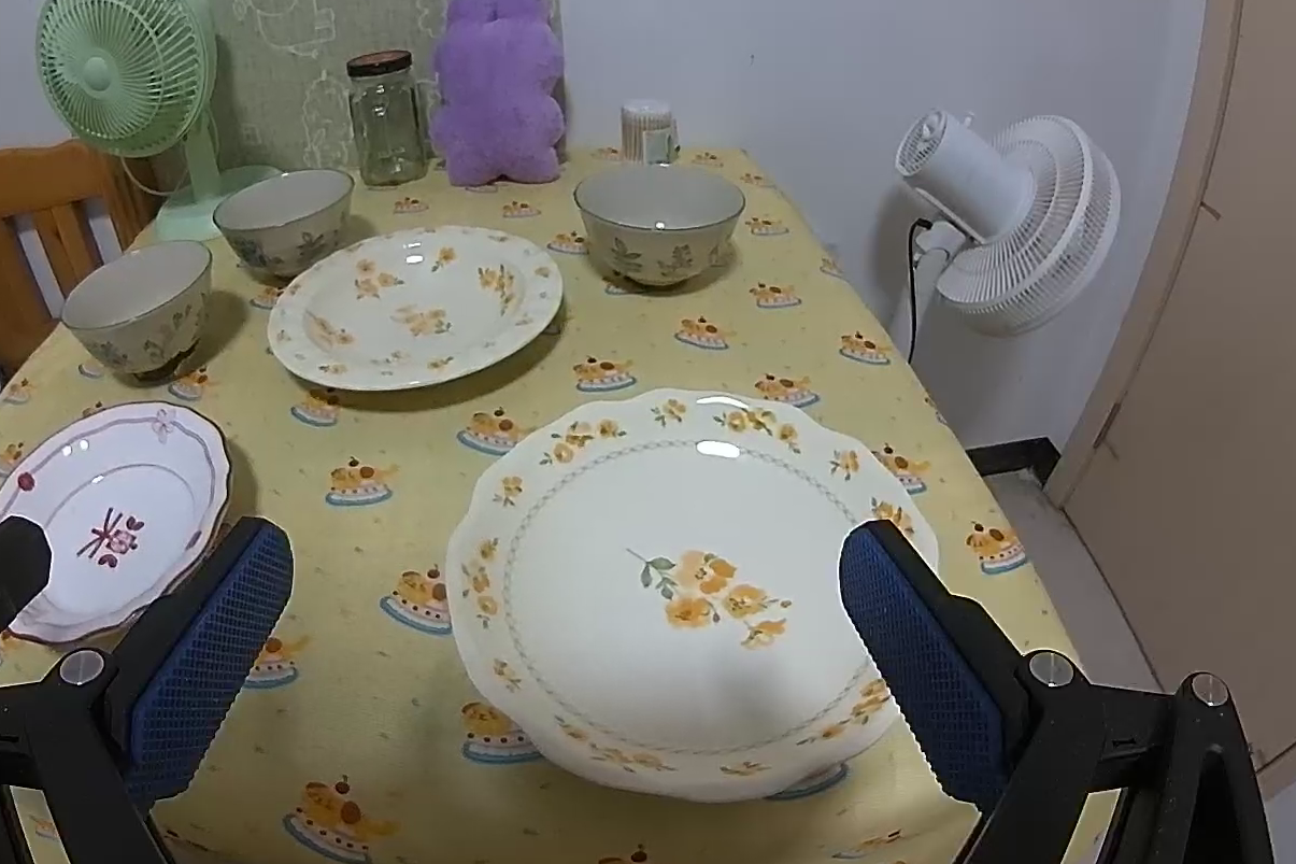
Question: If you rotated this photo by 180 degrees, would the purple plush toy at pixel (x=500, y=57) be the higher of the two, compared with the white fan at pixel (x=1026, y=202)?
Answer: no

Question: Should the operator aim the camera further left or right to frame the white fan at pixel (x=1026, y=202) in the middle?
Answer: right

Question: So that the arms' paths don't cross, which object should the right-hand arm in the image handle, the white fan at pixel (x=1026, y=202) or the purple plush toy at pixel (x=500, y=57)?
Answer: the white fan

